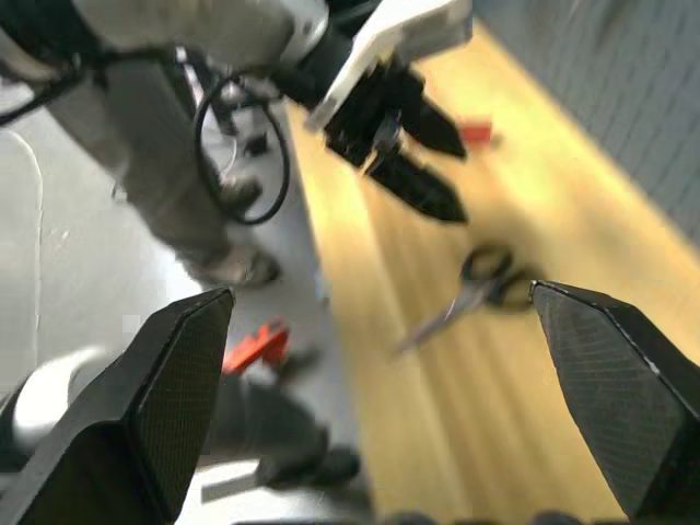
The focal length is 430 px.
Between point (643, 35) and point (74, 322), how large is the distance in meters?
1.273

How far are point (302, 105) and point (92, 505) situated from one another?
23.5 centimetres

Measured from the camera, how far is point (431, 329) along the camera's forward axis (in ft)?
1.075

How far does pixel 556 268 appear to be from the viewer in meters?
0.342

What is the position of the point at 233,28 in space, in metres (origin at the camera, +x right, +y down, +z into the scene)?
(-0.060, -0.123, 0.226)

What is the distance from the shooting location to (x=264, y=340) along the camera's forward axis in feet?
2.839

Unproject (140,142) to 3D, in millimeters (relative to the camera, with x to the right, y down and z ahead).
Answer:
(-364, -211, 756)

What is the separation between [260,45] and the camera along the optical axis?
234mm

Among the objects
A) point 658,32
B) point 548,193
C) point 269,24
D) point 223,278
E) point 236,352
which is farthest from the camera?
point 223,278

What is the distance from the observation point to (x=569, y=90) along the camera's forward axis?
16.33 inches

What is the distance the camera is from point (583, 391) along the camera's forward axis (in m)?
0.083

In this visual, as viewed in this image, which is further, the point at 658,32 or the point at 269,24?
the point at 658,32

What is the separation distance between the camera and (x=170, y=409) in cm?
6.9

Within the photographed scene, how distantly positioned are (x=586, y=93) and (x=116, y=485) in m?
0.455

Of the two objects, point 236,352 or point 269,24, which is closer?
point 269,24

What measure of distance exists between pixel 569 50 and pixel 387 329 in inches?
12.30

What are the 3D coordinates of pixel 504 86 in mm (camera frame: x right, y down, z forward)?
(179, -199, 487)

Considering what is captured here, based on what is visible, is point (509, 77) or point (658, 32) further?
point (509, 77)

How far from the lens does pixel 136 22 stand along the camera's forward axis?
22.0cm

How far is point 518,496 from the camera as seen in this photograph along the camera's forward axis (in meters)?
0.260

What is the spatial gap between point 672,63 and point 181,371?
1.220 ft

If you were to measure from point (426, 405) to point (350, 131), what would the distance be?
0.189 meters

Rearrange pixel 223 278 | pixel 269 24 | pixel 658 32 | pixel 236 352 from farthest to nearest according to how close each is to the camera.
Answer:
pixel 223 278, pixel 236 352, pixel 658 32, pixel 269 24
